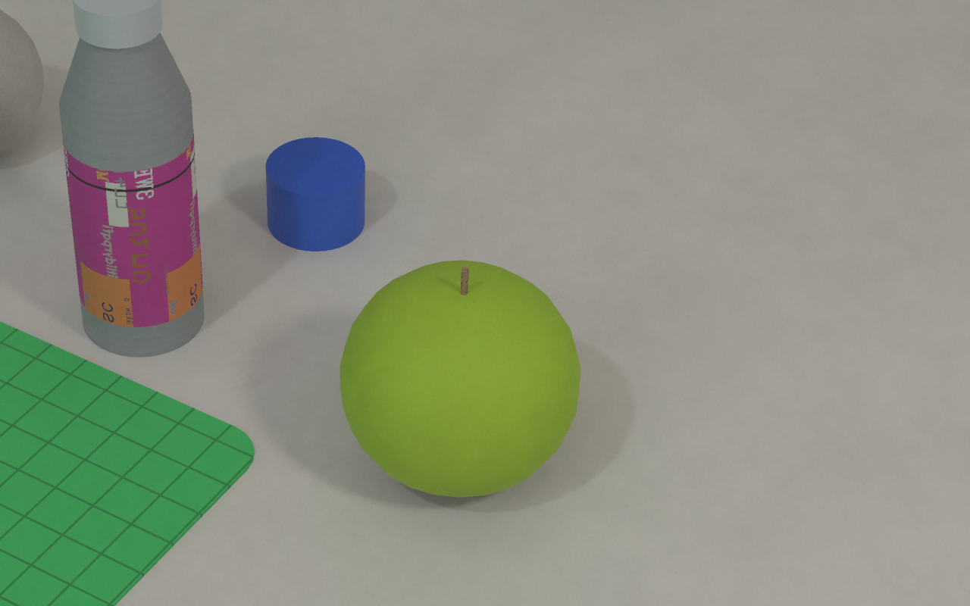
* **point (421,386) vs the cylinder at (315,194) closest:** Point (421,386).
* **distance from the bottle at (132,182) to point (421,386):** 13.4 cm.
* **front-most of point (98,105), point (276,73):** Point (98,105).
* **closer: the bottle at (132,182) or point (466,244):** The bottle at (132,182).
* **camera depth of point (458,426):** 68.2 cm.
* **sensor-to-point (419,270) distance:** 71.4 cm.
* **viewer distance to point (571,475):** 74.2 cm.
